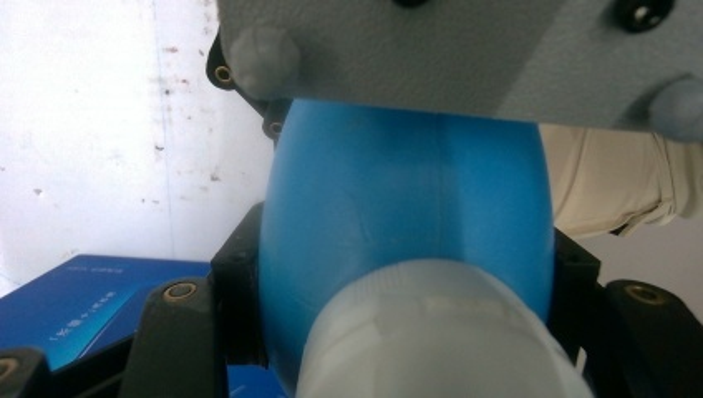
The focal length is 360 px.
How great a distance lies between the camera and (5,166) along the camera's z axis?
303 millimetres

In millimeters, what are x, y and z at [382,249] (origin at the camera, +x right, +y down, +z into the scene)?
(6, 10, 70)

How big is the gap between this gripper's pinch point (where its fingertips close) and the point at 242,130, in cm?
21.6

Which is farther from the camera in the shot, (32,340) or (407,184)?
(32,340)

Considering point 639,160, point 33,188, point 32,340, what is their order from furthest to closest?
point 639,160 > point 33,188 > point 32,340

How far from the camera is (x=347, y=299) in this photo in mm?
62

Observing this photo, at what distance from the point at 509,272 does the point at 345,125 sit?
45mm

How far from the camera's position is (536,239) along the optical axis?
0.076 m

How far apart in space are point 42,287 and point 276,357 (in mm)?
288

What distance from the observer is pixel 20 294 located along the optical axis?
258 mm

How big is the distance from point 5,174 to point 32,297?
0.404 ft

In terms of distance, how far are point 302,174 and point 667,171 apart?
0.492 metres

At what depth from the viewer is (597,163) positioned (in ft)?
1.352

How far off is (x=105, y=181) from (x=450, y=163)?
0.330 meters

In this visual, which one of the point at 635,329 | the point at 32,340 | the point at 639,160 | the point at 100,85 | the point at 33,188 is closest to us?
the point at 635,329

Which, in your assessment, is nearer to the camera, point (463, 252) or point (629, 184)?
point (463, 252)

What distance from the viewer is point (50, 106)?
0.949 feet

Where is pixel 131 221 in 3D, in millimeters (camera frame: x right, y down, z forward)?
(-195, 19, 316)

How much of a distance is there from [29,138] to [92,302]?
0.154 meters

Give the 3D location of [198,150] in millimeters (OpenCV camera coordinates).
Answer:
(-128, -41, 299)

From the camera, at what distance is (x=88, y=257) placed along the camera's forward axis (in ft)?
1.042

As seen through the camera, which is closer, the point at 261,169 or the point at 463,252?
the point at 463,252

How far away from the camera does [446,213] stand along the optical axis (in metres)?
0.070

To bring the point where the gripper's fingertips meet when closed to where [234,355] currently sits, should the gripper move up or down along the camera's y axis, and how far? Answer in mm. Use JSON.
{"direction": "down", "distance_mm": 28}

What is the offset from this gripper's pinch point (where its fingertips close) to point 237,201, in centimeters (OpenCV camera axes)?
(-10.8, -0.6, 19.8)

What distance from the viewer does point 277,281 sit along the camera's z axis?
7.6 cm

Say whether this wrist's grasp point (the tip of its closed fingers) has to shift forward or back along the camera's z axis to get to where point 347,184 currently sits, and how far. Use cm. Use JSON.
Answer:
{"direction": "back", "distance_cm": 4.2}
